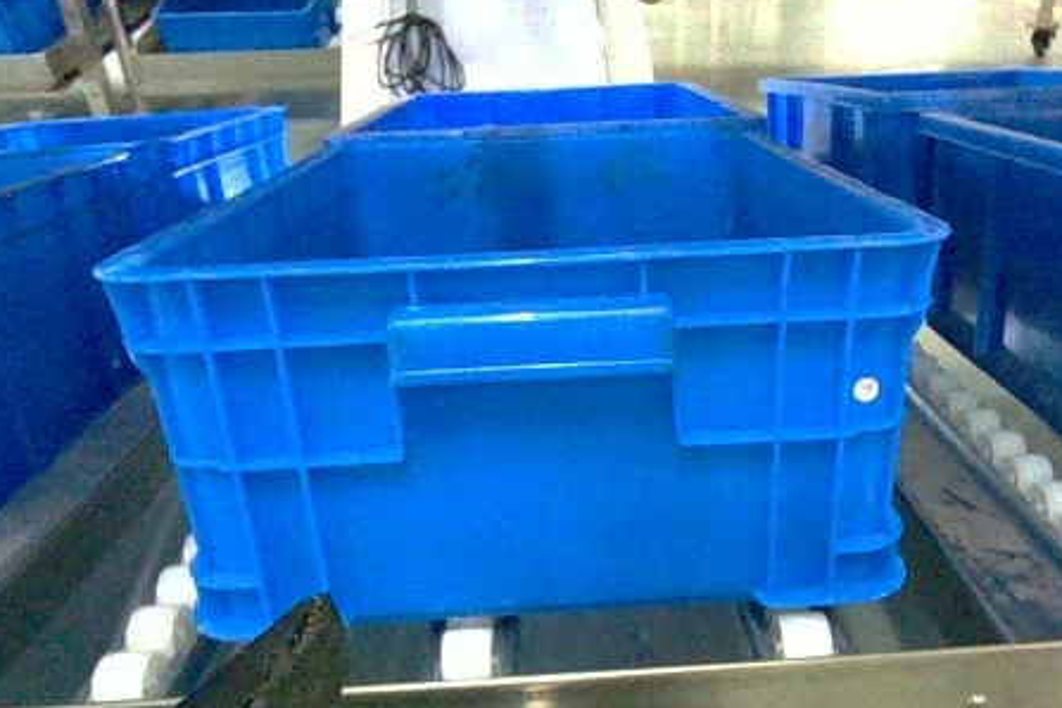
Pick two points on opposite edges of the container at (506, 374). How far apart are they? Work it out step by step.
Actual size ≈ 29.0 cm
Opposite edges: (155, 395), (909, 350)
Apparent size = √((909 − 155)² + (395 − 350)²) = 755 px
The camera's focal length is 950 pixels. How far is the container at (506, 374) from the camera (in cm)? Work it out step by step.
Distance = focal length × actual size / apparent size = 950 × 29.0 / 755 = 36.5 cm
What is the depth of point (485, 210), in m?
0.745
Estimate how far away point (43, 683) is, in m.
0.446
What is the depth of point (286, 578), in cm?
39.5
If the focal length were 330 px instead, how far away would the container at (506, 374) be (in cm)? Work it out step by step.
Distance = focal length × actual size / apparent size = 330 × 29.0 / 755 = 12.7 cm
